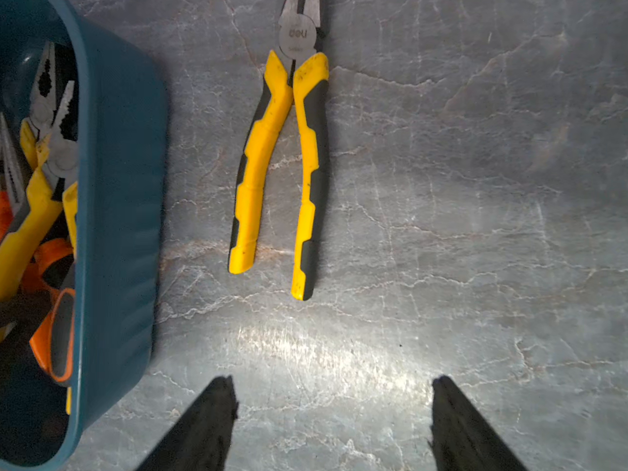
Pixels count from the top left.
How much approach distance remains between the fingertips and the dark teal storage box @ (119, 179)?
Approx. 0.100 m
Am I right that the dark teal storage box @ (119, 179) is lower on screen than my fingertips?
No
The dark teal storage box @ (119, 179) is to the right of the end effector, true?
No
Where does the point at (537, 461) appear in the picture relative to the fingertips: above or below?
Below
